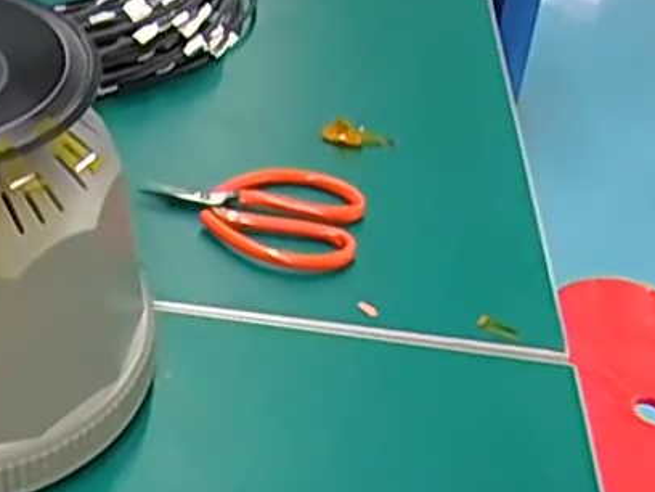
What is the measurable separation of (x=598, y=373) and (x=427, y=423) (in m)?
0.484

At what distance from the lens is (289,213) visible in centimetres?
51.5

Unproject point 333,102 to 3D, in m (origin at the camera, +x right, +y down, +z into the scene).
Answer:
(0.005, -0.165, 1.157)

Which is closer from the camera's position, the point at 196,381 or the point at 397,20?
the point at 196,381

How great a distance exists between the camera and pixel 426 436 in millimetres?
438

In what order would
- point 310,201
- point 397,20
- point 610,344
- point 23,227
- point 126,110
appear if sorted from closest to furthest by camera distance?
point 23,227
point 310,201
point 126,110
point 610,344
point 397,20

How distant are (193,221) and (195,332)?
0.085 m

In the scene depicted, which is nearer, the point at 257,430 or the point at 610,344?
the point at 257,430

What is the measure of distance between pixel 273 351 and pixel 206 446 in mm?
61

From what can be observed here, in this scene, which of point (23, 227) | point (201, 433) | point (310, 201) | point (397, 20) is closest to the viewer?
point (23, 227)

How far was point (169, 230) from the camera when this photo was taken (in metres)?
0.505

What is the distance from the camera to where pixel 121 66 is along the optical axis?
1.920 ft

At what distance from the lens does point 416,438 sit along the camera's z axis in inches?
17.22

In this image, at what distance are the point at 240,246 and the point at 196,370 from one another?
0.083 metres

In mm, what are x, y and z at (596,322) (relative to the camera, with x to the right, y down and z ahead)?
(249, 72, 942)

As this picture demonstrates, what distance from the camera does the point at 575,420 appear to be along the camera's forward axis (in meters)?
0.452

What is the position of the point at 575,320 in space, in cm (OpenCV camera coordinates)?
(23.0, 7.1, 94.2)

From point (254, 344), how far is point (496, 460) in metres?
0.119

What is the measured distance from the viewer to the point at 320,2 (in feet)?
3.515

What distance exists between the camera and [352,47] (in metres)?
1.100

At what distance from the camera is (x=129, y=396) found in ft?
1.264

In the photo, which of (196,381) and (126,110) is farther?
(126,110)
